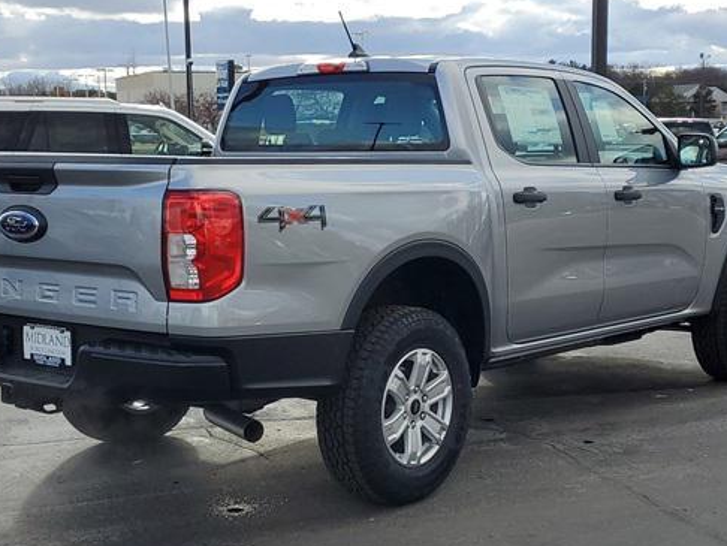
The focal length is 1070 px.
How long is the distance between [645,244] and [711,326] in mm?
1118

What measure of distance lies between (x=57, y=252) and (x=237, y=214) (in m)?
0.81

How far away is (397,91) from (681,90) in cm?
6323

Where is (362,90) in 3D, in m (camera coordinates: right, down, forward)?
(0.00, -0.94, 5.59)

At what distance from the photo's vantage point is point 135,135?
12.6 meters

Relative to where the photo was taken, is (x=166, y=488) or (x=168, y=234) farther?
(x=166, y=488)

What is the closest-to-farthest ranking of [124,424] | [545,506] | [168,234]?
1. [168,234]
2. [545,506]
3. [124,424]

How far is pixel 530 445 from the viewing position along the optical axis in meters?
5.72

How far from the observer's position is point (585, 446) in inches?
224

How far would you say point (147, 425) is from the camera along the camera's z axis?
570 cm

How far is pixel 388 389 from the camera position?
15.0 ft

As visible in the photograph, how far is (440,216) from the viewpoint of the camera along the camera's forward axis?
4748mm

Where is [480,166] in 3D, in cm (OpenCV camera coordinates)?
(56, -50, 511)

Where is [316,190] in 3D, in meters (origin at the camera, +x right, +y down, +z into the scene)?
(-0.19, -0.32, 4.23)

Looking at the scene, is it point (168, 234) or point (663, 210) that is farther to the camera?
point (663, 210)

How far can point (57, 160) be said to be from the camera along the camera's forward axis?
14.0ft

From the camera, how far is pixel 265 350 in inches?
160

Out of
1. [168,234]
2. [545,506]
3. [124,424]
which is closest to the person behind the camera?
[168,234]

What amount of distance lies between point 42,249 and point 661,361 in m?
5.10

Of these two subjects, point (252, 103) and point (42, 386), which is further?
point (252, 103)

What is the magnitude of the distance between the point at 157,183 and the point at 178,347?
61 centimetres

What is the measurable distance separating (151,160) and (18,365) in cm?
110

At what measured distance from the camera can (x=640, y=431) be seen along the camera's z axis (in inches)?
236
